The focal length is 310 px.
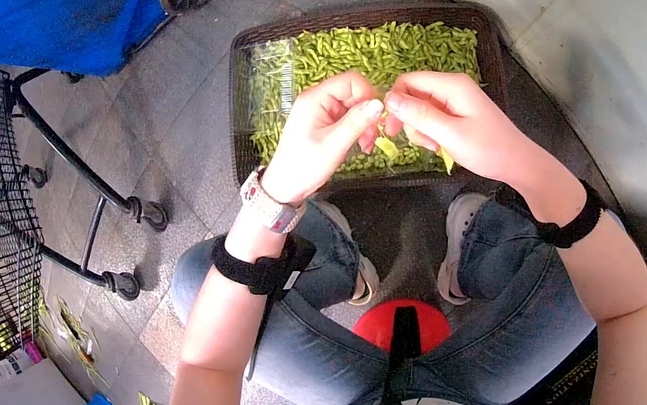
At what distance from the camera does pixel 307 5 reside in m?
0.725

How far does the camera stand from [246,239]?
0.813 feet

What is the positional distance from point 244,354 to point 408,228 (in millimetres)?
525

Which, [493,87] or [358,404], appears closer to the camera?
[358,404]

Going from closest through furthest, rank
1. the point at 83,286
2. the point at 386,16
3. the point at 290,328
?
the point at 290,328, the point at 386,16, the point at 83,286

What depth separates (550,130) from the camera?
2.068ft

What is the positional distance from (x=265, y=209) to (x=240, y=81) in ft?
1.848

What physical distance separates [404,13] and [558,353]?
2.415 feet

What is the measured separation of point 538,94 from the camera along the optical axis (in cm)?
62.8

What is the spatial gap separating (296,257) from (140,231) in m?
0.838

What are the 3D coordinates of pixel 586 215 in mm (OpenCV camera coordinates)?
(201, 10, 175)

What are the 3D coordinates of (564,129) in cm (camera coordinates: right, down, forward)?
(63.0, -19.9, 61.8)

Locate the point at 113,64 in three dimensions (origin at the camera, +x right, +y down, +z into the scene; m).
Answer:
(-0.827, -0.527, 0.902)

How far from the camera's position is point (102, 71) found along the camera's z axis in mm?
927

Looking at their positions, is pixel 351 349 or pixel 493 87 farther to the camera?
pixel 493 87

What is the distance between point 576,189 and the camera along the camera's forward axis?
0.172 meters

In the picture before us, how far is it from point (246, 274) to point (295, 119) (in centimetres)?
13.7

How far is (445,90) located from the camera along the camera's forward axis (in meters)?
0.182

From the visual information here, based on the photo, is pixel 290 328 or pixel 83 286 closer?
pixel 290 328

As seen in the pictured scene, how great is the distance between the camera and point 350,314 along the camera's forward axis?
76.5 cm

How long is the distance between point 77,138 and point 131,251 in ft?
1.919

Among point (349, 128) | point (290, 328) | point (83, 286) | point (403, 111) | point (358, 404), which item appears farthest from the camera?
point (83, 286)

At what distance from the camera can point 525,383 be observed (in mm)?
314
